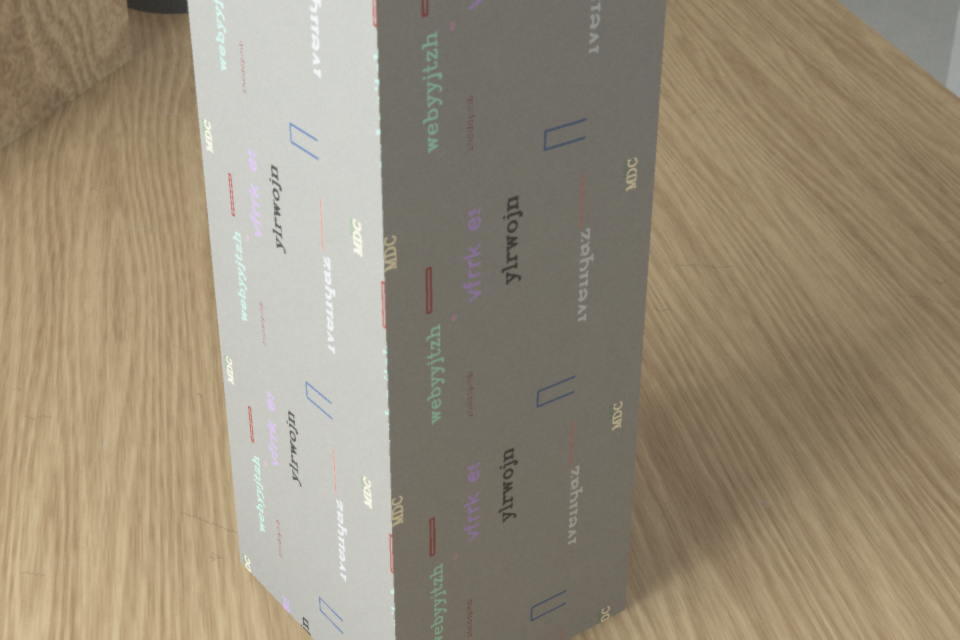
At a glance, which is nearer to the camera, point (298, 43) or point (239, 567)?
point (298, 43)

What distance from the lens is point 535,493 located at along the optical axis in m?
0.346

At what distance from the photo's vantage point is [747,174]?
0.617 m

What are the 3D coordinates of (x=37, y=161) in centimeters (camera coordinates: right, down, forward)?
(-18.2, -6.5, 62.5)

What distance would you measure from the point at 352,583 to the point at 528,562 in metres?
0.041

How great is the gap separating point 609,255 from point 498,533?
0.224ft

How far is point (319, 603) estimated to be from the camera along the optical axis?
36.7 cm

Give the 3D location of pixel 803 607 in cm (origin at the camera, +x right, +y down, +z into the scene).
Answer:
(8.3, 7.3, 38.9)

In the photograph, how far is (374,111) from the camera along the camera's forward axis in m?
0.276

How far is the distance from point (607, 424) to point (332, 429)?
65 mm

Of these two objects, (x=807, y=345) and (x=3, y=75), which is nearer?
(x=807, y=345)

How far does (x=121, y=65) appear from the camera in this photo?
717mm

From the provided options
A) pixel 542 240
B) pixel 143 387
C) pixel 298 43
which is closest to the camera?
pixel 298 43

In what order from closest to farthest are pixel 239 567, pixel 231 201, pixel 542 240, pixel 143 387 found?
1. pixel 542 240
2. pixel 231 201
3. pixel 239 567
4. pixel 143 387

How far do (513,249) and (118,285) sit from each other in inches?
10.30

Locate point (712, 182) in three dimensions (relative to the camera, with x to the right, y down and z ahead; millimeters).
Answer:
(93, -55, 611)

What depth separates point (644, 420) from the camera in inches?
18.22

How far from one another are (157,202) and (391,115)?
1.097 ft

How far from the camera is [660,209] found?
1.933ft

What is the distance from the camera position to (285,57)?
297mm

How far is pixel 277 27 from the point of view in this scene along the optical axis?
296 millimetres

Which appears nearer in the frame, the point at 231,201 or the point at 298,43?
the point at 298,43

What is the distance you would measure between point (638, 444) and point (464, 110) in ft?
0.619
